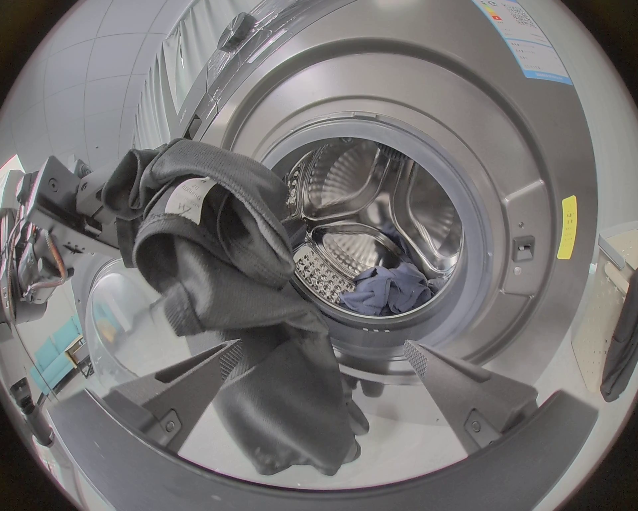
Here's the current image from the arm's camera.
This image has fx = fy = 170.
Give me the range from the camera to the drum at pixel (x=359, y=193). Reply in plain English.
About 42.2 cm.
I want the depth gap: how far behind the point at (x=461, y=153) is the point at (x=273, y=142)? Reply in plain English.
7.1 cm farther.
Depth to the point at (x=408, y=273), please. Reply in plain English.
It's 32.5 cm away.
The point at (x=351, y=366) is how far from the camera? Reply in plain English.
Its depth is about 29.2 cm.
